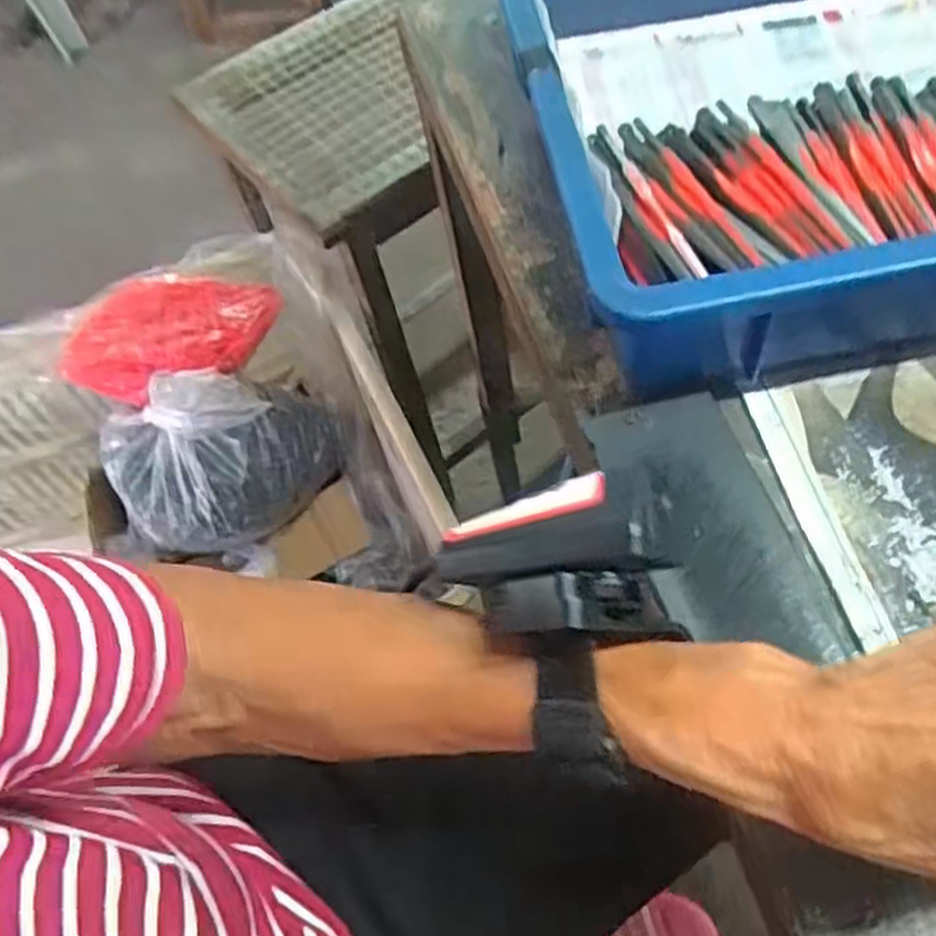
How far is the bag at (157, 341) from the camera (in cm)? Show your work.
Endpoints: (60, 373), (276, 292)
Physical size ≈ 20.7 cm
Size in the image = sqrt((276 - 60)^2 + (373 - 292)^2) = 231 px
Focal length ≈ 850 px
Depth = focal length * physical size / size in the image = 850 * 20.7 / 231 = 76.2 cm
